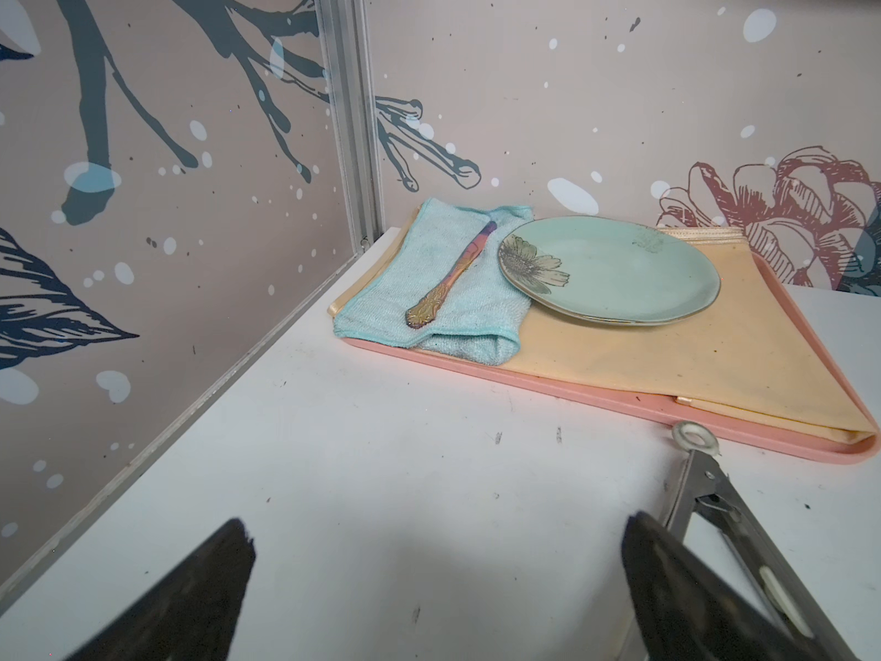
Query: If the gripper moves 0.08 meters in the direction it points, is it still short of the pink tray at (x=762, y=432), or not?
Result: yes
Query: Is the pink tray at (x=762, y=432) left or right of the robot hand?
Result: right
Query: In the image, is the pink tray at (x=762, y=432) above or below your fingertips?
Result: above
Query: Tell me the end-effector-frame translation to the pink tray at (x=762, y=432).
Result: 0.207 meters to the right, 0.073 meters down, 0.115 meters forward
